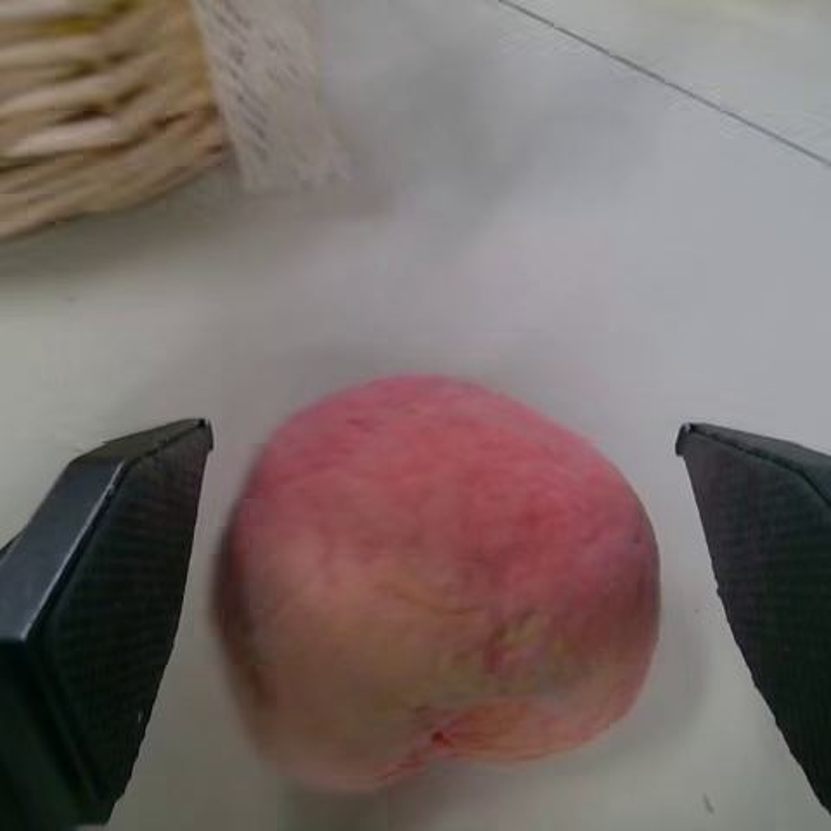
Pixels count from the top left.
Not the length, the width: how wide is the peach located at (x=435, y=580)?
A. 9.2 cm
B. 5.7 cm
B. 5.7 cm
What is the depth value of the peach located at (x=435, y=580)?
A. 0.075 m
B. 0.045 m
A. 0.075 m
